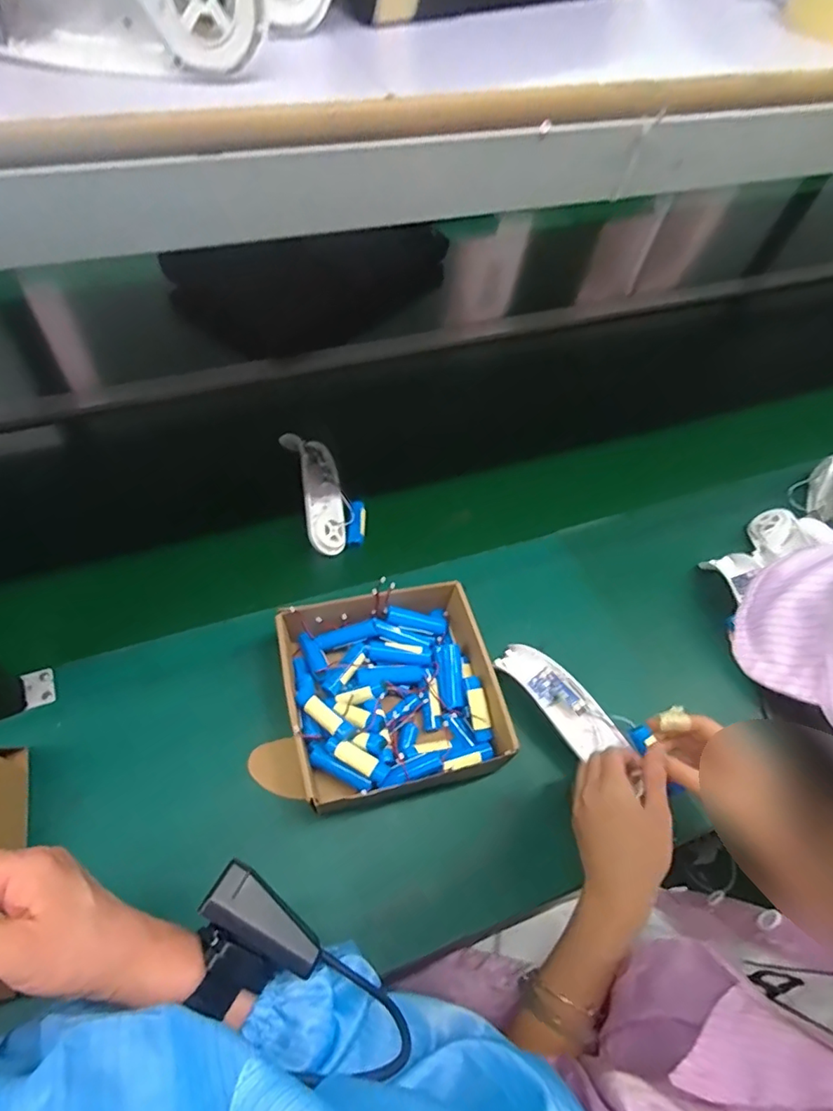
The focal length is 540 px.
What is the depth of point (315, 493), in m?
0.656
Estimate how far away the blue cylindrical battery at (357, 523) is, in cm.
66.8
